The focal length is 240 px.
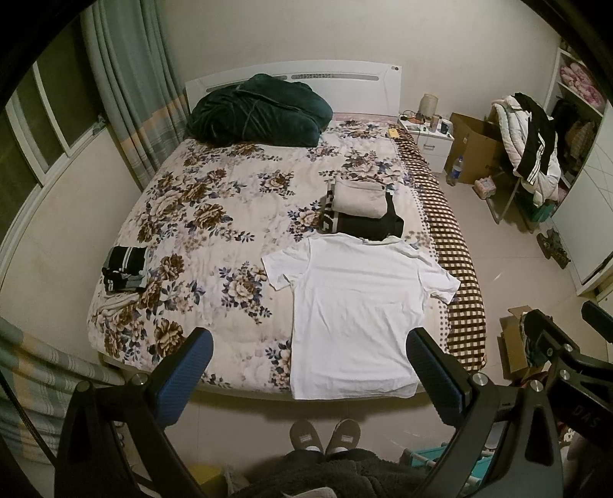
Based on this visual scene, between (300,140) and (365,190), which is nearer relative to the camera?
(365,190)

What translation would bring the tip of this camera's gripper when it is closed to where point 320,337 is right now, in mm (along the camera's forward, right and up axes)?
(637, 37, -223)

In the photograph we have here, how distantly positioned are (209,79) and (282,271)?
6.400 feet

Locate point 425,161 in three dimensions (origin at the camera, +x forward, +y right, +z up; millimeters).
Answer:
(1332, 772, 665)

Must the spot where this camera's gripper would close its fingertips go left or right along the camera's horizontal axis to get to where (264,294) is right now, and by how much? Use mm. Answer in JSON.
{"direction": "left", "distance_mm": 169}

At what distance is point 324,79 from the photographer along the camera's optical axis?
5.126ft

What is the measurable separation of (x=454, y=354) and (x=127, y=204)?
6.964ft

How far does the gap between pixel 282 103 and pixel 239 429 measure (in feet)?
6.645

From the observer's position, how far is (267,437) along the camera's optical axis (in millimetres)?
946

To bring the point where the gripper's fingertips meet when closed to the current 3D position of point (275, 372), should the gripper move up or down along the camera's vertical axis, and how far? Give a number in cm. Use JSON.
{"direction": "down", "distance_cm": 33.8}

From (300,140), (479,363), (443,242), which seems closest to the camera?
(479,363)

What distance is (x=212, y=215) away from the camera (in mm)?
1086

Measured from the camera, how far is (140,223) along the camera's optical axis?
3.538 feet

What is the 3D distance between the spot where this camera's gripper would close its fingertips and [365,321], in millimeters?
696

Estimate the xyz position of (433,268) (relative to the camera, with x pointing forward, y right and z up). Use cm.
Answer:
(86.7, 51.0, -3.1)

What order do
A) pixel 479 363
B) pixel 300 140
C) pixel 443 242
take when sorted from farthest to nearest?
1. pixel 300 140
2. pixel 443 242
3. pixel 479 363

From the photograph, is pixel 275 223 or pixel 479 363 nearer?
pixel 479 363

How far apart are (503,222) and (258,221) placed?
2.304 m

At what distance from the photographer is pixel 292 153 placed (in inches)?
54.02

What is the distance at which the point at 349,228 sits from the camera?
3.097 feet

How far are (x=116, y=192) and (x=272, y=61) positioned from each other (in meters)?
1.633

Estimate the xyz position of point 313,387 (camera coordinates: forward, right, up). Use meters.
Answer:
(0.693, 0.012, -0.417)

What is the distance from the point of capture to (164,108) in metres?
1.383

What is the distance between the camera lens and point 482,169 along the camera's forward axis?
5.908 ft

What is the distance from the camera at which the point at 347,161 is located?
1312 mm

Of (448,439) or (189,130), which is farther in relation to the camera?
(189,130)

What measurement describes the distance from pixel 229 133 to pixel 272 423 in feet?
5.916
